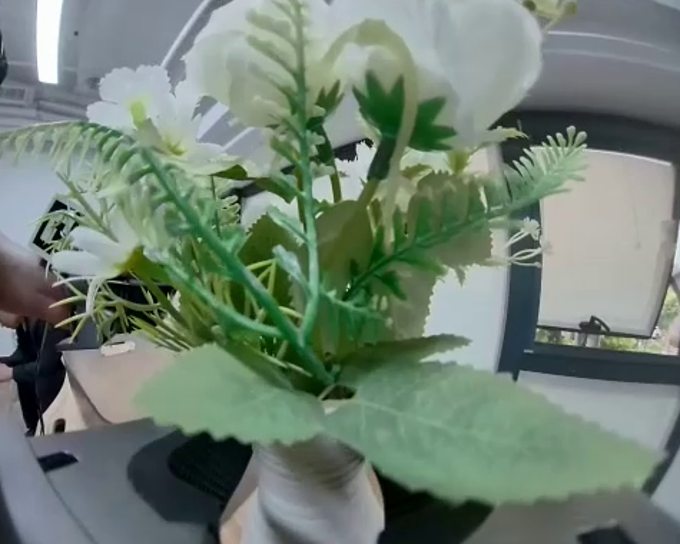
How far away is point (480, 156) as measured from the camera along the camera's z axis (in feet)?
2.492

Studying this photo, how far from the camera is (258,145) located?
96.4cm

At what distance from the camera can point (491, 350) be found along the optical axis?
2.286ft

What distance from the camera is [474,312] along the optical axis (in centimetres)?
74.4

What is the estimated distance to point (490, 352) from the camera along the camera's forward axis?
27.47 inches
